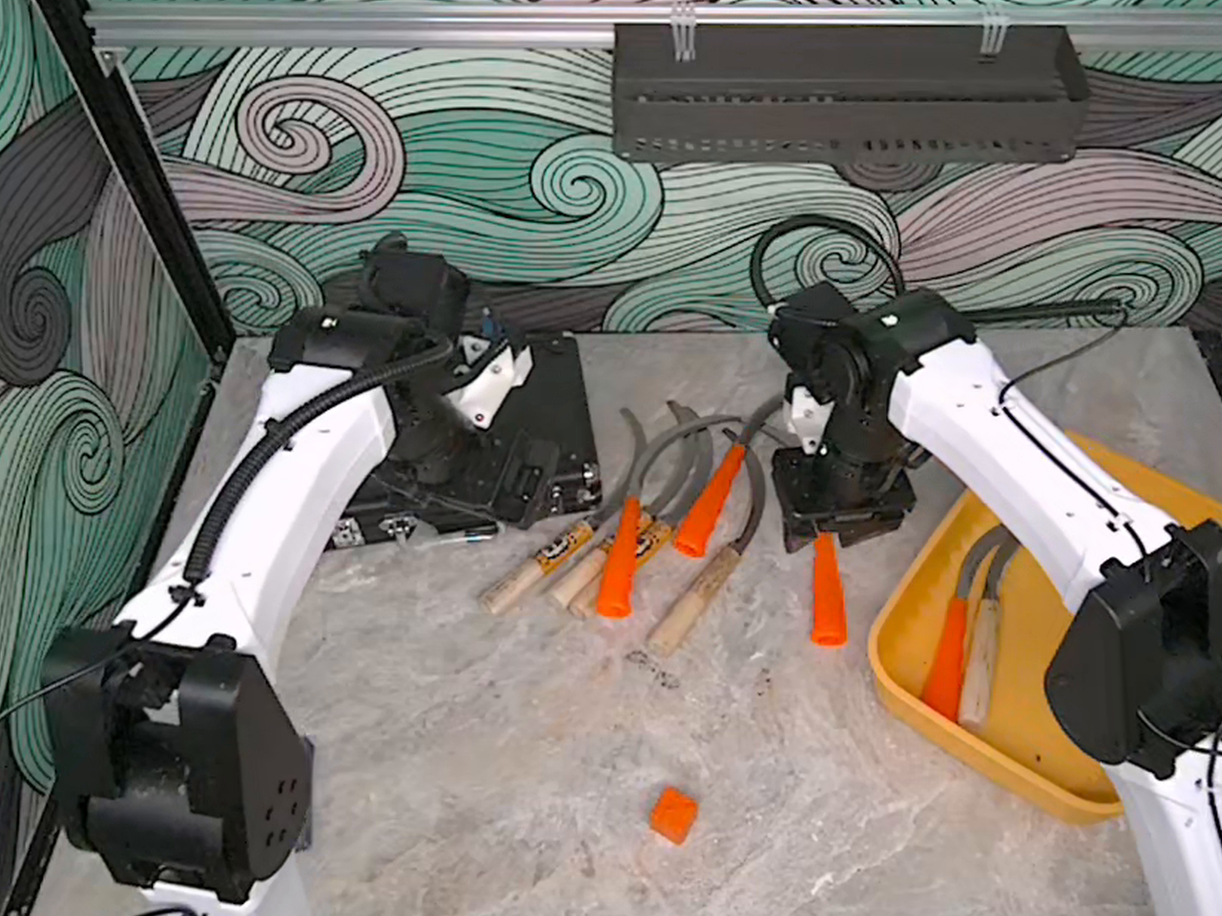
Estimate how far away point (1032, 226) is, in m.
1.170
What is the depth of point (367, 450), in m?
0.593
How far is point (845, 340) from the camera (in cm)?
69.4
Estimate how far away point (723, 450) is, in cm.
113.4
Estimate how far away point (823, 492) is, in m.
0.818
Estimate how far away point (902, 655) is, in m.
0.970
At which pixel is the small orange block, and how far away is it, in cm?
(673, 814), 86.4 cm
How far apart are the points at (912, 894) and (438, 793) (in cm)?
39.2
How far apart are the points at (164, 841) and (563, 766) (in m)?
0.459
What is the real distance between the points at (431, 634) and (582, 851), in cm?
25.1
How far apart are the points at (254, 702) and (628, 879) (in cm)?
47.7
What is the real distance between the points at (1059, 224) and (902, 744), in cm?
59.3
